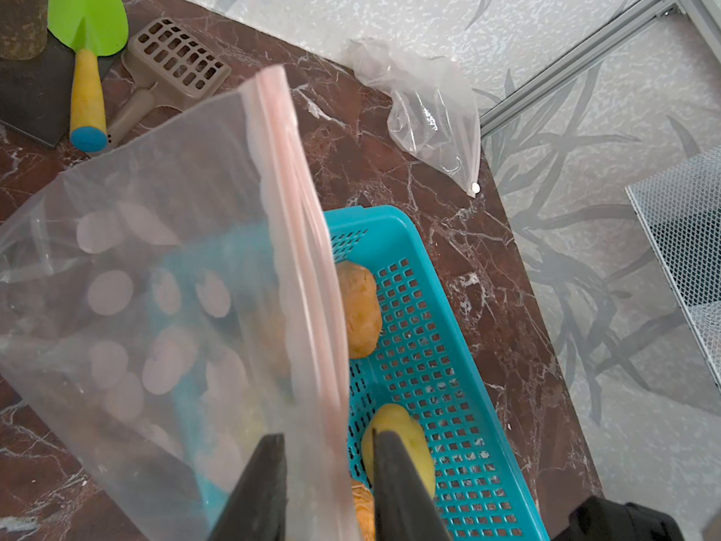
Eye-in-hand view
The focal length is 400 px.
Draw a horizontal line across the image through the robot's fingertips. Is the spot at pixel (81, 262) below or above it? Above
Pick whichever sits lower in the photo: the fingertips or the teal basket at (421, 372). The fingertips
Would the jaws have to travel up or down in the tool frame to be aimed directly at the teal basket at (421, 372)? Down
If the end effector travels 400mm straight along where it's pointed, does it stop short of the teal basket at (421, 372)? No
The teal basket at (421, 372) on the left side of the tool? No
